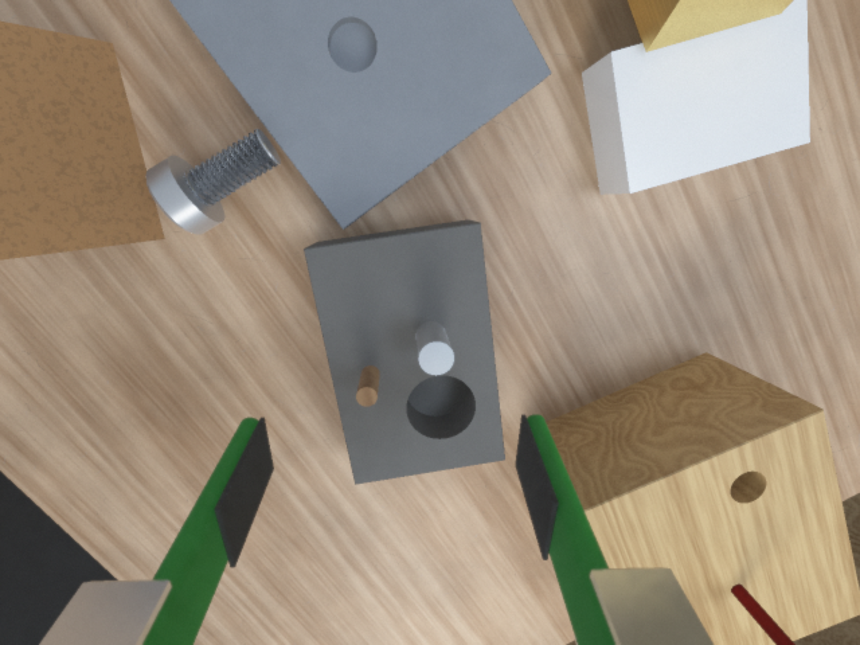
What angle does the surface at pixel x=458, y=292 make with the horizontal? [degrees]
0
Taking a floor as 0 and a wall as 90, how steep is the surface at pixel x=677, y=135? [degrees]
0
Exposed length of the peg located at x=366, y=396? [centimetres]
2.3
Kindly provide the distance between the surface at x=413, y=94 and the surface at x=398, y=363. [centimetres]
11.1
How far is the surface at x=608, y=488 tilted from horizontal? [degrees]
90
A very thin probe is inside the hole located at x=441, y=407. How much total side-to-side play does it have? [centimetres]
3.1
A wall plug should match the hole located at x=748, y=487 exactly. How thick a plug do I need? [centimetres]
1.5
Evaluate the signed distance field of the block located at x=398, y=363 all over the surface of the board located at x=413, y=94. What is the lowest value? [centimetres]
0.4
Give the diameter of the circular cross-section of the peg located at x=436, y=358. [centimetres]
1.3
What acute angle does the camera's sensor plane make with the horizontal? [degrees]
16
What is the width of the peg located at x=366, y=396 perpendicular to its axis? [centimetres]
0.8
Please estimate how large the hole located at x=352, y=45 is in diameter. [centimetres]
1.9
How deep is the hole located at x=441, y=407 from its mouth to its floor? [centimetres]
2.2
